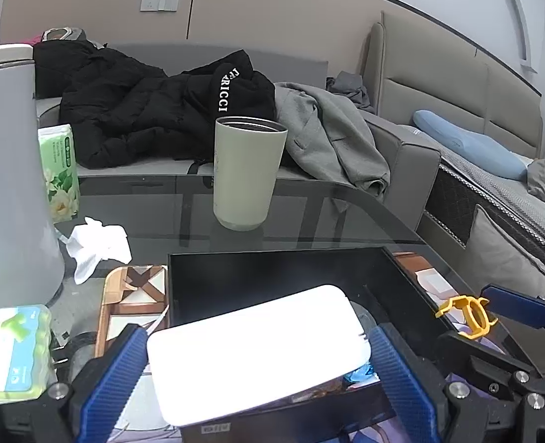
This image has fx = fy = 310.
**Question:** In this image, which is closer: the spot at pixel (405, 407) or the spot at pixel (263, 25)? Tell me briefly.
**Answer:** The spot at pixel (405, 407), by the look of it.

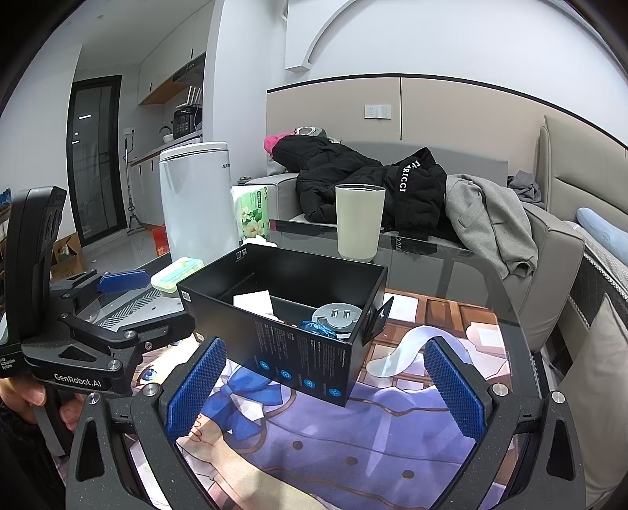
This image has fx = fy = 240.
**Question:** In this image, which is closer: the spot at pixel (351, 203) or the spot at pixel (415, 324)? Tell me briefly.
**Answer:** The spot at pixel (415, 324), by the look of it.

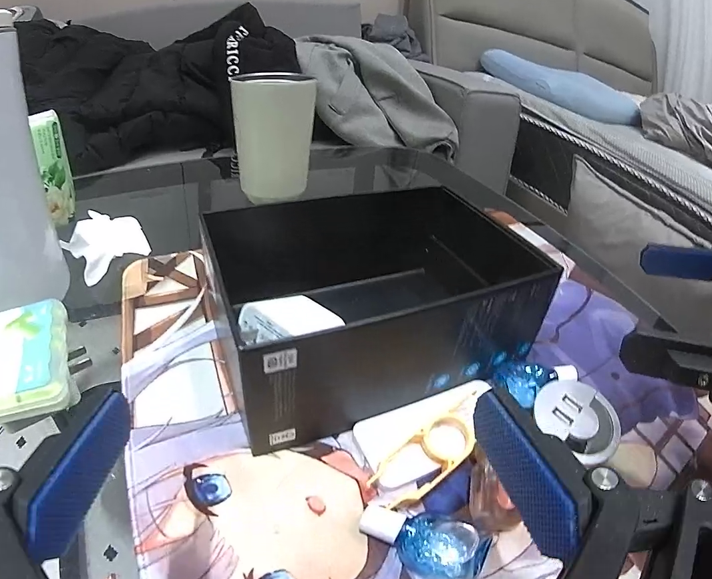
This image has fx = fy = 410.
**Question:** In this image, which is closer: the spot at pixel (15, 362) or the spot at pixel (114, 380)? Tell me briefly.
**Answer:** The spot at pixel (15, 362), by the look of it.

